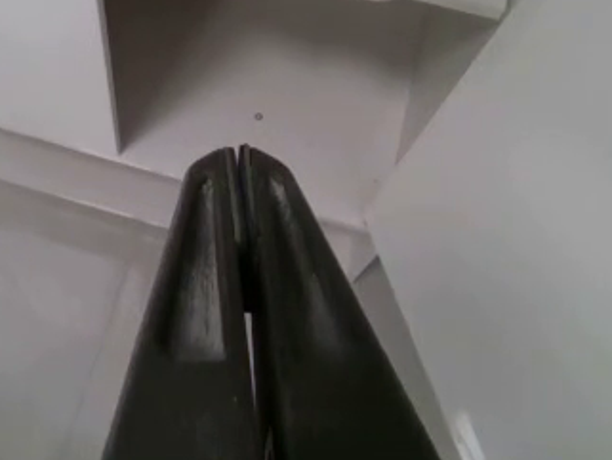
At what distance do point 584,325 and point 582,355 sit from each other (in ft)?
0.065

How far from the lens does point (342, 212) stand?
0.669 metres

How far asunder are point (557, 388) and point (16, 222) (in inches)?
24.41

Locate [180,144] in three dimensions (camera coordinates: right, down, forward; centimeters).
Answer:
(-14.2, -9.6, 67.9)

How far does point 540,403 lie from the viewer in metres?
0.441

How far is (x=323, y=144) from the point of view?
0.696m

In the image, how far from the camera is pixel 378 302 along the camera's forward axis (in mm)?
784

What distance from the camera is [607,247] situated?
13.85 inches

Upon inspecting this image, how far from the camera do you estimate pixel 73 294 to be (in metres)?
0.734

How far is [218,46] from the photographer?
728mm

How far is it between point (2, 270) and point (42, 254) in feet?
0.174

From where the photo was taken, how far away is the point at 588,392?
1.305 feet

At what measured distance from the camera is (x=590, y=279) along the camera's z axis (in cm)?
36.9

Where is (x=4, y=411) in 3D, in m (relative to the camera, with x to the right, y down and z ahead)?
(-0.350, 0.212, 0.685)

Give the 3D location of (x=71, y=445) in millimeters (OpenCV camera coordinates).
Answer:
(-268, 246, 685)
